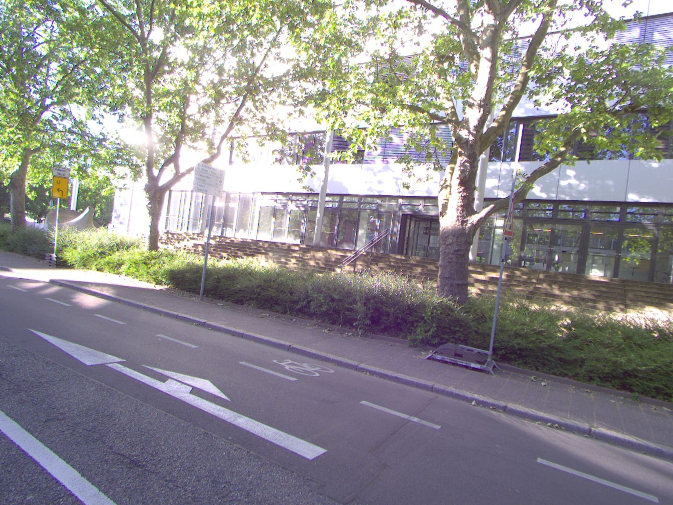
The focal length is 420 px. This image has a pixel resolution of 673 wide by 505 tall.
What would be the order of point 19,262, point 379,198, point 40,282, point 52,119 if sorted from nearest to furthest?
point 40,282, point 19,262, point 52,119, point 379,198

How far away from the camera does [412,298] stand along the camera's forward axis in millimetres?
8690

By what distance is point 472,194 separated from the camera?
880 centimetres

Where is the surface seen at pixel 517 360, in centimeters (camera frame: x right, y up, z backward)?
(326, -188, -754)

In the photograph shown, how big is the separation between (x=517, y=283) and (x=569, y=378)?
26.4 feet

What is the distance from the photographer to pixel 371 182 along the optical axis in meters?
23.6

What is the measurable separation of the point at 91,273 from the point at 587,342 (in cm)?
1458

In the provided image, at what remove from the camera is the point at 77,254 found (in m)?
14.4

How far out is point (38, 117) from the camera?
19309 millimetres

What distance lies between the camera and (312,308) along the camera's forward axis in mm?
9241

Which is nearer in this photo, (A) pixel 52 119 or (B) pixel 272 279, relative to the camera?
(B) pixel 272 279

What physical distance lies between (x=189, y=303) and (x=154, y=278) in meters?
2.68

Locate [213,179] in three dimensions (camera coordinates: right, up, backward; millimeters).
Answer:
(-3320, 1880, -11114)

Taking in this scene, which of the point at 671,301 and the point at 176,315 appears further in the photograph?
the point at 671,301

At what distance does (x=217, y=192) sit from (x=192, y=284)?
2.62 metres

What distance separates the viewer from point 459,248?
28.3 feet

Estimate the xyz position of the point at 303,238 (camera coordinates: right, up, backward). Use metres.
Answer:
(-2.09, 0.81, -25.91)

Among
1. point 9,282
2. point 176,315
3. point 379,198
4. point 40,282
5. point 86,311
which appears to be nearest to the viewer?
point 86,311

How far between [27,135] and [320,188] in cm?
1275

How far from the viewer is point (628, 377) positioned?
265 inches

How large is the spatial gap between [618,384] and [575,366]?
0.65m

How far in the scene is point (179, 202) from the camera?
3200 centimetres

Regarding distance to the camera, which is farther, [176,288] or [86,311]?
[176,288]
